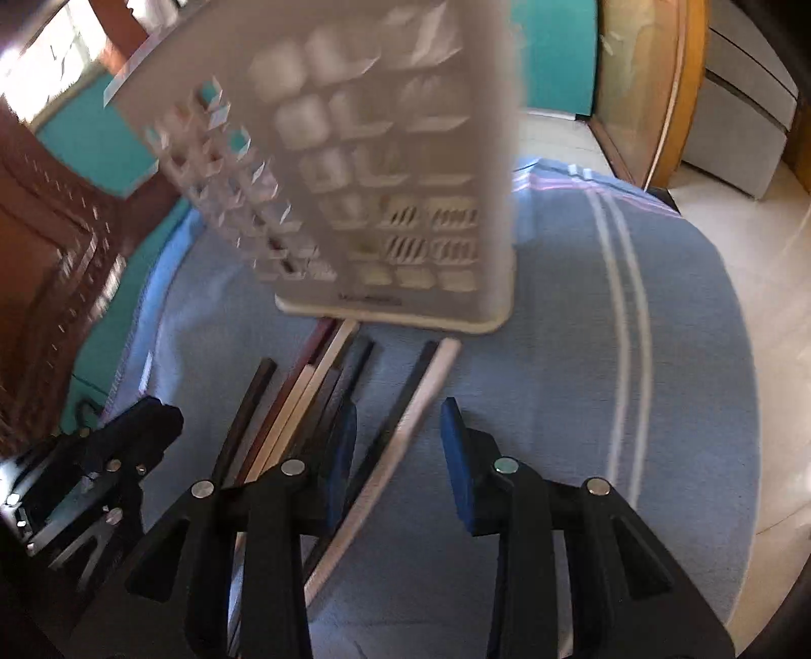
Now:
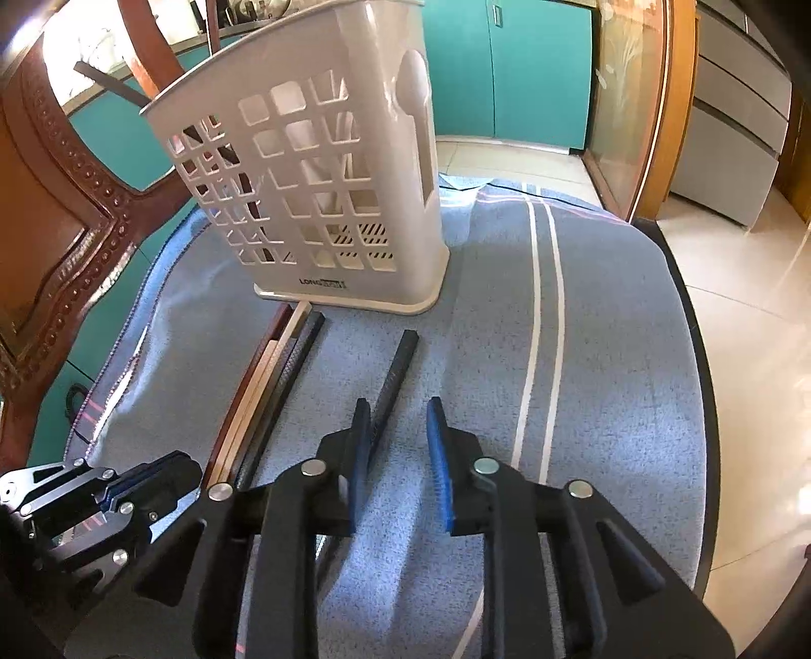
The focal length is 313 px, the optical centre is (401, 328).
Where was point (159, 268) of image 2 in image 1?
[159, 279]
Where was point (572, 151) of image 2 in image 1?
[578, 117]
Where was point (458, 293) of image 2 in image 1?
[536, 307]
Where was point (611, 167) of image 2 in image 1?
[620, 134]
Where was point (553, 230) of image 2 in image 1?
[624, 229]
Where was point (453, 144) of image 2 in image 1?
hidden
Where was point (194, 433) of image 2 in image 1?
hidden
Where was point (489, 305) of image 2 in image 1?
[572, 323]
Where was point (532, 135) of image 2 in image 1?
[538, 102]
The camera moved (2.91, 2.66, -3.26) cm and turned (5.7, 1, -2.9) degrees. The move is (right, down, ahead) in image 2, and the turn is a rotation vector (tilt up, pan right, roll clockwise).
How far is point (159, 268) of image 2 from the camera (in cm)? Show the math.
Match in image 1: (159, 279)
Lens distortion: too large to triangulate
Depth by eye ≈ 22.4 cm
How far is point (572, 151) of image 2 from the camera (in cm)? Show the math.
Match in image 1: (578, 117)
Lens distortion: too large to triangulate
Depth by eye ≈ 106.1 cm
